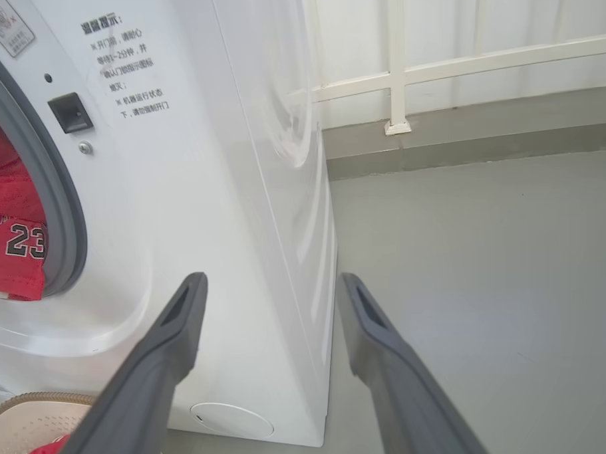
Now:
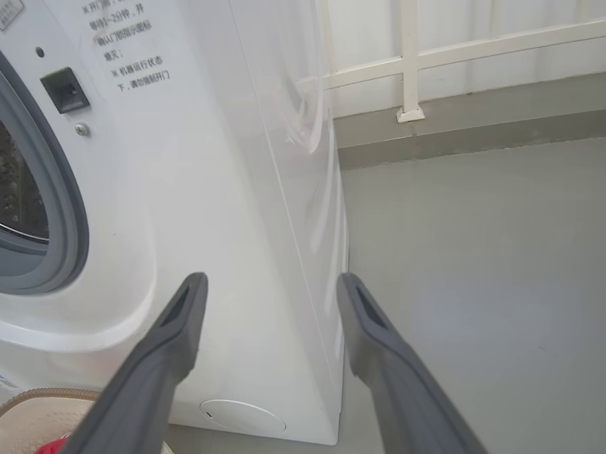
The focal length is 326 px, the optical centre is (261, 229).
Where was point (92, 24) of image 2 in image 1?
[99, 59]
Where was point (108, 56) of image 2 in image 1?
[113, 87]
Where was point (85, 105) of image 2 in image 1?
[89, 126]
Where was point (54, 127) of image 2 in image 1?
[58, 144]
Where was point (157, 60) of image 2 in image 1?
[157, 92]
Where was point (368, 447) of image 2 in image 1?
[353, 449]
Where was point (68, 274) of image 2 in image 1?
[66, 280]
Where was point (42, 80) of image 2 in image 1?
[50, 102]
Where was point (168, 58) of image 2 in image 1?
[167, 91]
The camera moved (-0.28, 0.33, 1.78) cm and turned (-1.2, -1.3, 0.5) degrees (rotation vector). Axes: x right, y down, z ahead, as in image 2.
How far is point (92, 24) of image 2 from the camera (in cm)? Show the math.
Same point in image 1: (99, 59)
Lens distortion: too large to triangulate
Depth ~ 13.3 cm
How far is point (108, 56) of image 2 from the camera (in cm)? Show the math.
Same point in image 1: (113, 87)
Lens distortion: small
Without the rotation = (113, 87) rotated by (1.2, 1.3, -0.5) degrees = (119, 82)
Disparity in y = 82 - 56 = 26 px
Pixels from centre = 82 - 229 = -147 px
Depth = (focal length * move down - pixels from centre * move ahead) / disparity = (326 * 0.33 - (-147) * 1.78) / 26 = (107.58 - (-261.66)) / 26 = 369.24 / 26 = 14.2 cm
